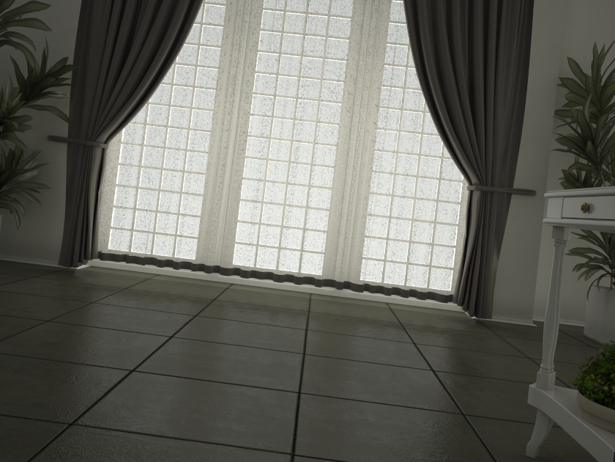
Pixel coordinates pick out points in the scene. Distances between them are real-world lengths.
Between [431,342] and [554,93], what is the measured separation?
7.35ft

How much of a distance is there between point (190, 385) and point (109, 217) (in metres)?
2.73

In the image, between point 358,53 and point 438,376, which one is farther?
point 358,53

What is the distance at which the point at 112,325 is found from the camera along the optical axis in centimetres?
308

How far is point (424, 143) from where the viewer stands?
4701 mm

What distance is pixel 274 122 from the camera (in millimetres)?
4746

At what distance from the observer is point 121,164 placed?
4.75 meters

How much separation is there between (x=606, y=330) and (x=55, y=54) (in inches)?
172

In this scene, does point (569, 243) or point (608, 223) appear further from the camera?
point (569, 243)

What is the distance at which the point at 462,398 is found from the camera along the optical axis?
2.57 m

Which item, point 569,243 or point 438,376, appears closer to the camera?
point 438,376

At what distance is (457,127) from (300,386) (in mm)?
2616

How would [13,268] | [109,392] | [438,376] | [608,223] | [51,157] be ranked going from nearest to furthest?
1. [608,223]
2. [109,392]
3. [438,376]
4. [13,268]
5. [51,157]

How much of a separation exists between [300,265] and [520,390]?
2.15 m

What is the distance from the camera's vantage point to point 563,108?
5030 millimetres

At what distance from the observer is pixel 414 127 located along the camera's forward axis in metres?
4.66

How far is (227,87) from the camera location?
4.75 m

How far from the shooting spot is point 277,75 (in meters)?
4.67

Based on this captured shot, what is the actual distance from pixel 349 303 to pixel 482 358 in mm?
1518

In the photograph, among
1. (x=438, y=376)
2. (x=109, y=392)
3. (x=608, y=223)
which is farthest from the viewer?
(x=438, y=376)

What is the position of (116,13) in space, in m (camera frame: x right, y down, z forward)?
(-1.37, -1.55, 4.50)

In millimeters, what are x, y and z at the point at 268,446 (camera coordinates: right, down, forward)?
(-109, 592, 1825)

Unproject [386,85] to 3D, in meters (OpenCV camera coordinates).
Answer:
(0.58, -1.06, 4.67)
